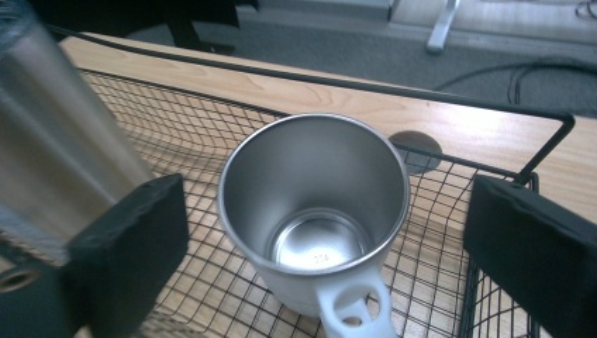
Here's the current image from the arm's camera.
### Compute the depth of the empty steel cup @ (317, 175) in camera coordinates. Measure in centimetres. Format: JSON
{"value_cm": 19.4}

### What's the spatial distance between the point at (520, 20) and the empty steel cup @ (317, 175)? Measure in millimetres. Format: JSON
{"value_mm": 1799}

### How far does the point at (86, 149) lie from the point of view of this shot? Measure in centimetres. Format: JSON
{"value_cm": 16.5}

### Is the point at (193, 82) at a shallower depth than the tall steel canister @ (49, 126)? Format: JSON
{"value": false}

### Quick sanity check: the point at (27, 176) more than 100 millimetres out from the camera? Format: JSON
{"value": true}

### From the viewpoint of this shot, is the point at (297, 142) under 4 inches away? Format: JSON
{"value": false}

